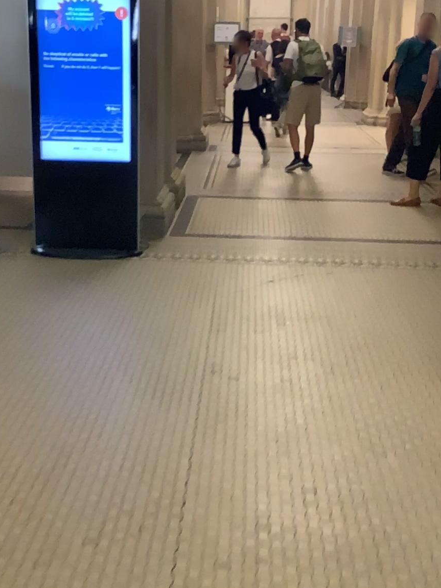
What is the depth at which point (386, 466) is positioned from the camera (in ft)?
9.65

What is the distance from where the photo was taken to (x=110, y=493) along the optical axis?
2.72 meters

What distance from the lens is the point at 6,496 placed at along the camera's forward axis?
8.80ft

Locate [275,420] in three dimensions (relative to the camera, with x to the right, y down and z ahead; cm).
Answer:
(21, 49, 325)

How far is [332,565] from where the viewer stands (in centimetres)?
241

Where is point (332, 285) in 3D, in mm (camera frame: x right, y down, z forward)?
(648, -47, 4768)

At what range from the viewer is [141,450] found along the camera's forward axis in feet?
9.82

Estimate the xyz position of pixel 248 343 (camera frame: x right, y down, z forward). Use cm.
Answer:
(13, 24, 399)

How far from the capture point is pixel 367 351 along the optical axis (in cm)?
394

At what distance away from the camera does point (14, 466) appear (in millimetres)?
2865

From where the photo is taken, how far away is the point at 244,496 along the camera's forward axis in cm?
273

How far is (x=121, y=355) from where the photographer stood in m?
3.82
